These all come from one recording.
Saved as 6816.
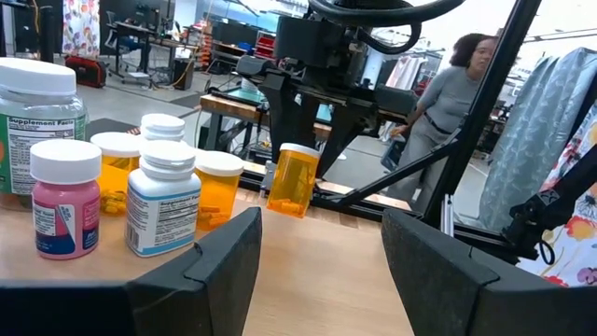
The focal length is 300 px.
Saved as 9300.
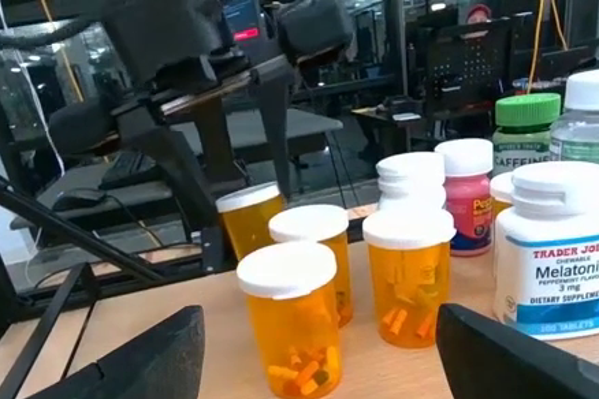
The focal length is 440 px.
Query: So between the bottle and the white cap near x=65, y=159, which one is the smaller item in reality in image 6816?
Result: white cap
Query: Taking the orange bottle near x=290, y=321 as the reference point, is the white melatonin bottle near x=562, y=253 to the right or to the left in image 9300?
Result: right
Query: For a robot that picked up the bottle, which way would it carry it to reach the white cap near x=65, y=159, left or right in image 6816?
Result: left
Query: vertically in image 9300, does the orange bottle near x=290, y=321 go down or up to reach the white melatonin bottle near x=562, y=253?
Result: up
